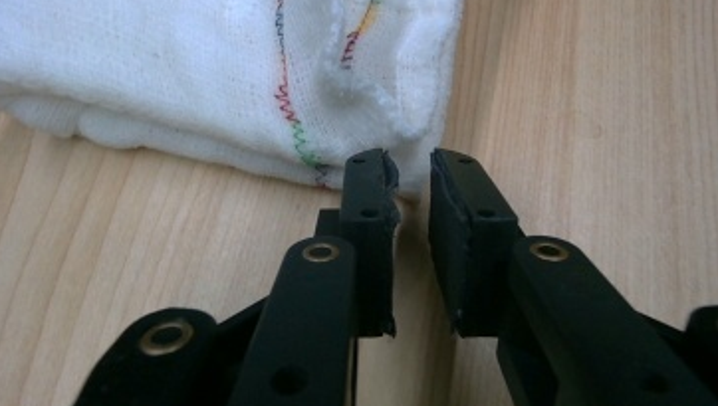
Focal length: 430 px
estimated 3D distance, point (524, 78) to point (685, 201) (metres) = 0.055
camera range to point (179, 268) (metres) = 0.119
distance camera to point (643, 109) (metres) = 0.118
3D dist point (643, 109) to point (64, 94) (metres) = 0.163
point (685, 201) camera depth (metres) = 0.107
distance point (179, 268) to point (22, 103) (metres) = 0.069
